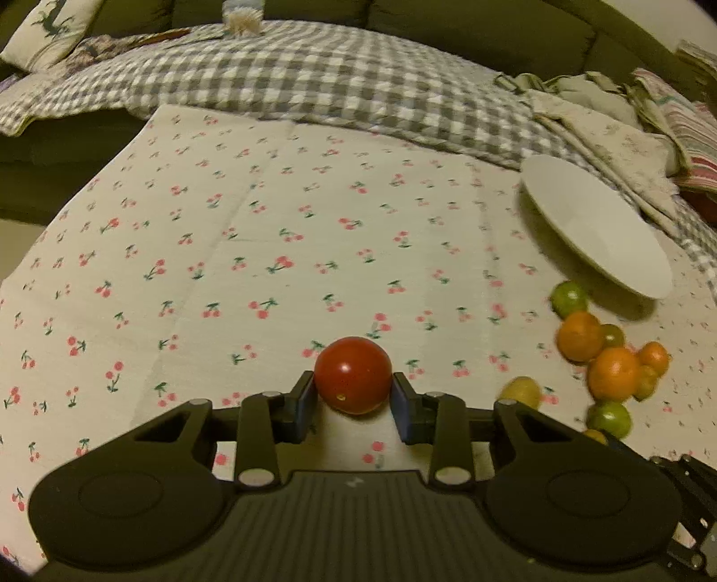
Input: Should a rope on the cherry-print cloth at pixel x=230, y=245 be pulled rightwards to centre it in the frame?
Output: Yes.
Input: From the viewpoint of someone looking back toward the camera, is the yellow fruit at pixel x=521, y=388 left of the red tomato at pixel x=352, y=370?
Output: Yes.
Input: If this photo were mirrored horizontally, which would appear on the right, the red tomato at pixel x=352, y=370 or the yellow fruit at pixel x=521, y=388?
Output: The red tomato.
